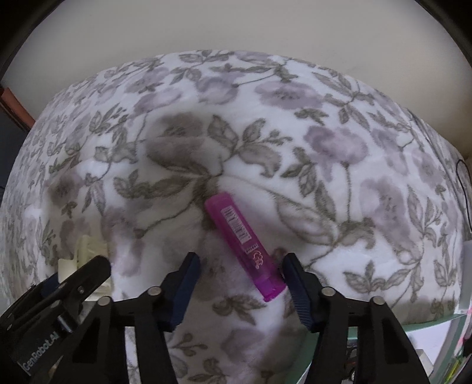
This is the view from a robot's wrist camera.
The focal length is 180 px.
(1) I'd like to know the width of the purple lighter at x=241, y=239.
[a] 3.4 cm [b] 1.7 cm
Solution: [b] 1.7 cm
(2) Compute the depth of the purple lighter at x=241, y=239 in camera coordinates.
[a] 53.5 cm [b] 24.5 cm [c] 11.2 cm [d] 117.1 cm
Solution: [c] 11.2 cm
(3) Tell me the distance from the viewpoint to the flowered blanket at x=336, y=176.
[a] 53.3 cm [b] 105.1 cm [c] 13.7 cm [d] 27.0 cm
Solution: [c] 13.7 cm
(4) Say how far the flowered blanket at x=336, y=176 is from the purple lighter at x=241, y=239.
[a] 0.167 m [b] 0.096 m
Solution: [b] 0.096 m
